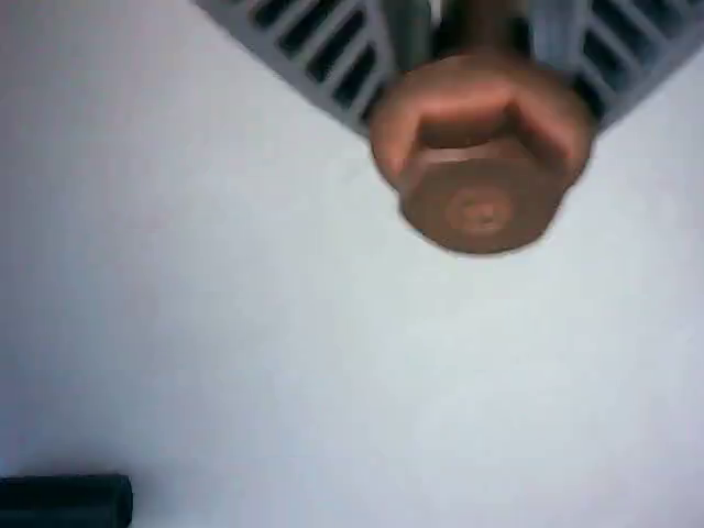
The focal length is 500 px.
What's the depth of point x=378, y=481 in this frame?
25.5 cm.
What's the depth of point x=498, y=103 in this frame?
6.7 cm.
What's the depth of point x=502, y=477 in this frame?
25.2 cm.
What's the depth of point x=381, y=439 in this frame?
26.1 cm.
What's the depth of point x=431, y=455 in this frame?
25.7 cm.
What's the depth of point x=303, y=477 in this frame?
25.8 cm.
what is distance of point x=508, y=88 to the camera
6.6 cm.
What is the distance between point x=431, y=455 and point x=502, y=477, measured point to point?
3.6 cm.
